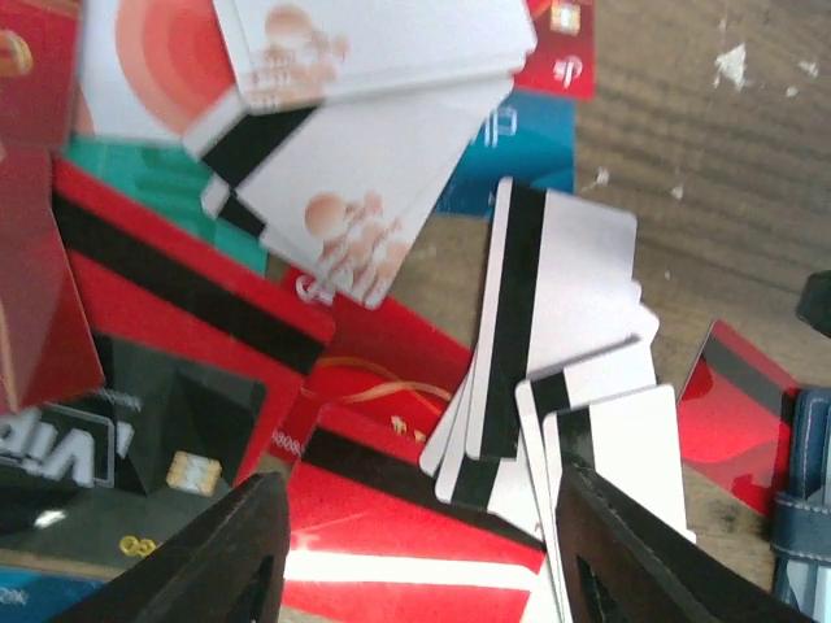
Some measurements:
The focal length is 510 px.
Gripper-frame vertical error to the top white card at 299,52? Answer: Up 3.1 in.
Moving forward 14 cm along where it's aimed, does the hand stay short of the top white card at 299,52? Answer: No.
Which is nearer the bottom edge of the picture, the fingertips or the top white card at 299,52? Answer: The fingertips.
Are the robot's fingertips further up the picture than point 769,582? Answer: Yes.
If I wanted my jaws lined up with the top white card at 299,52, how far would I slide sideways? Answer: Left 1.3 in.
